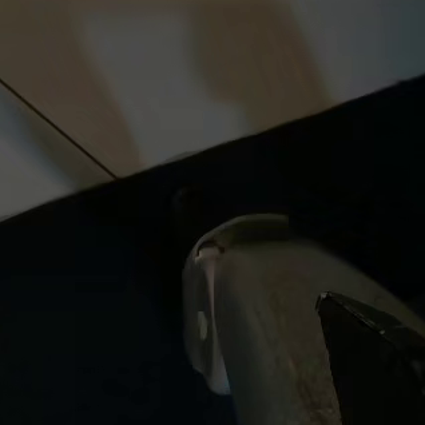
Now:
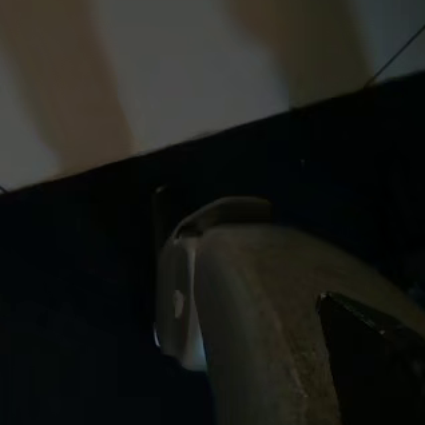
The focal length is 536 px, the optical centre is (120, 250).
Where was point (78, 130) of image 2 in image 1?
[184, 117]
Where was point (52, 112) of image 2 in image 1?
[160, 101]
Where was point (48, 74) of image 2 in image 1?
[156, 63]
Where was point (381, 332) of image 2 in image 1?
on the gripper
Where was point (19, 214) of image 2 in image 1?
[127, 203]
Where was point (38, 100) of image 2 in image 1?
[145, 90]
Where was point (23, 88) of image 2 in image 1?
[131, 78]
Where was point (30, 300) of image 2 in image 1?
[138, 289]
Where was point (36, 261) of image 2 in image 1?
[144, 250]
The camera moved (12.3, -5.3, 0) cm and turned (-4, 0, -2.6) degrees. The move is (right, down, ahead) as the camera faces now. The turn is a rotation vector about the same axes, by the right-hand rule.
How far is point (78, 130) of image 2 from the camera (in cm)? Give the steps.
In image 1: (184, 117)
Lens distortion: small
Corrected for the turn = (184, 117) rotated by (4, 0, 2.6) degrees = (192, 80)
Shift in x = 192 − 78 = 114 px
Pixels from centre = 192 − 120 = 72 px
Depth = (focal length × move right − pixels from centre × move ahead) / shift = (536 × 12.3 − 72 × 0) / 114 = (6592.8 − 0) / 114 = 6592.8 / 114 = 57.8 cm
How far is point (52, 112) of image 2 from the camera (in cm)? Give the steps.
In image 1: (160, 101)
Lens distortion: small
Corrected for the turn = (160, 101) rotated by (4, 0, 2.6) degrees = (169, 62)
Shift in x = 169 − 52 = 117 px
Pixels from centre = 169 − 120 = 49 px
Depth = (focal length × move right − pixels from centre × move ahead) / shift = (536 × 12.3 − 49 × 0) / 117 = (6592.8 − 0) / 117 = 6592.8 / 117 = 56.3 cm
